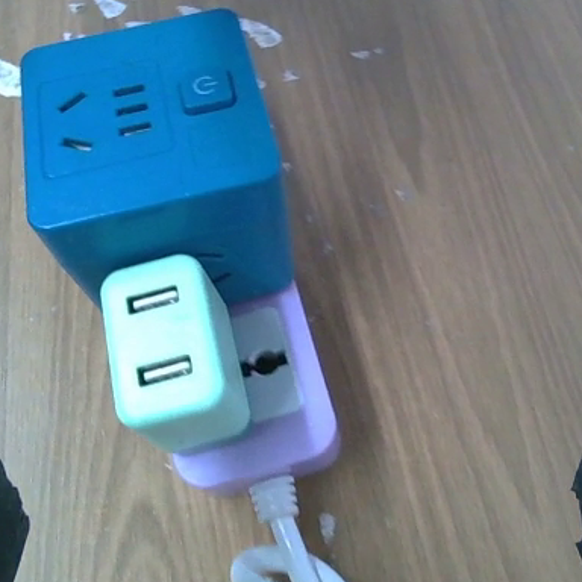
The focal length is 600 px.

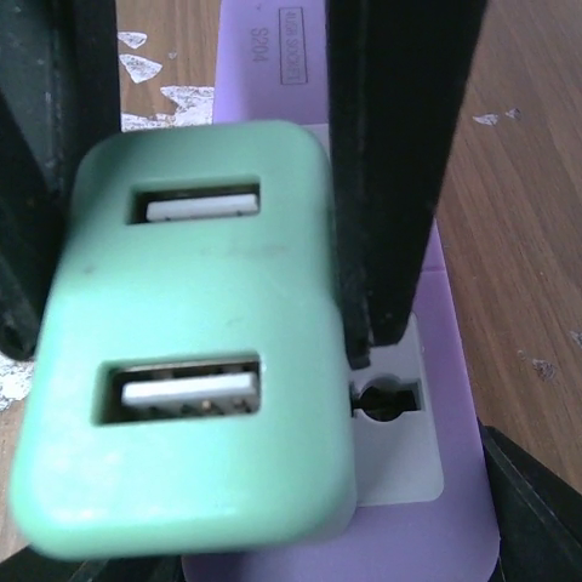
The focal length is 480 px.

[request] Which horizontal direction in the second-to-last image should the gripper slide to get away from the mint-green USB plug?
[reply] right
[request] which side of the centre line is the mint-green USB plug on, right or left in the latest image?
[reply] left
